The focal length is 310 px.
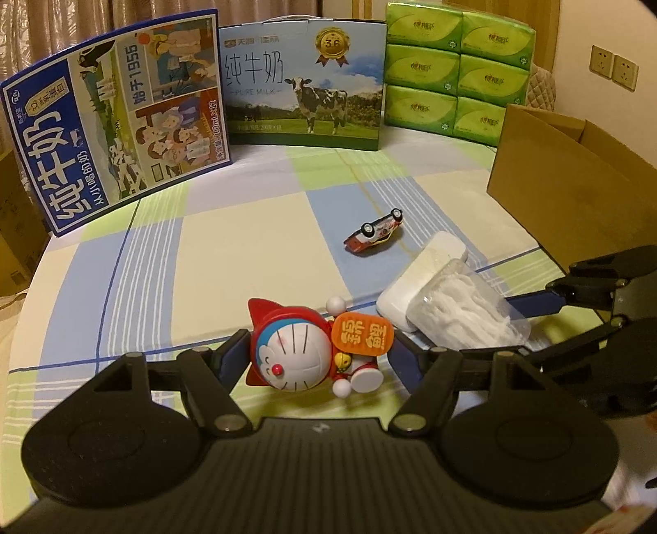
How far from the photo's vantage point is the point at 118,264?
0.267 metres

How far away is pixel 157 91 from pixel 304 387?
0.352 metres

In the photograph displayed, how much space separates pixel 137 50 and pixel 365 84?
299mm

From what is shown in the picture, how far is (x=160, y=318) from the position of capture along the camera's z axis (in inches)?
8.83

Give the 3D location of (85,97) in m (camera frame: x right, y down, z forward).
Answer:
(-0.263, -0.183, 0.229)

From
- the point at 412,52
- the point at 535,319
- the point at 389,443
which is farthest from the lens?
the point at 412,52

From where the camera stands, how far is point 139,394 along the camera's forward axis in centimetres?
6.4

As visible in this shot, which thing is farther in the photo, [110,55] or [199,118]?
[199,118]

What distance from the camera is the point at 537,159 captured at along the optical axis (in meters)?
0.259

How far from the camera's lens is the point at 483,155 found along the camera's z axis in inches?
17.86

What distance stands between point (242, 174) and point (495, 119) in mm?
444

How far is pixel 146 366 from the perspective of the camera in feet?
0.263

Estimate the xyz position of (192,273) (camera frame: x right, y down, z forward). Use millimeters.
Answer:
(-116, 12, 261)

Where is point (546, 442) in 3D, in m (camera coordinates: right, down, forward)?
(0.048, 0.039, 0.043)

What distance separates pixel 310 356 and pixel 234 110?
0.422 m

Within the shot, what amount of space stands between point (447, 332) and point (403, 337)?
6.7cm

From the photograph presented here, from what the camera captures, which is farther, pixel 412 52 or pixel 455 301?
pixel 412 52

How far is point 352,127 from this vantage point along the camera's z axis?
0.418 metres

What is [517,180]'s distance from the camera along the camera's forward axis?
300 mm

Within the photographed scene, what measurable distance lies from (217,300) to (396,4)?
0.518 metres

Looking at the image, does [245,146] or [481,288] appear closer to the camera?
[481,288]

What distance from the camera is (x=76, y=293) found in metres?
0.236

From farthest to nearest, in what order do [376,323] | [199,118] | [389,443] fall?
[199,118]
[376,323]
[389,443]
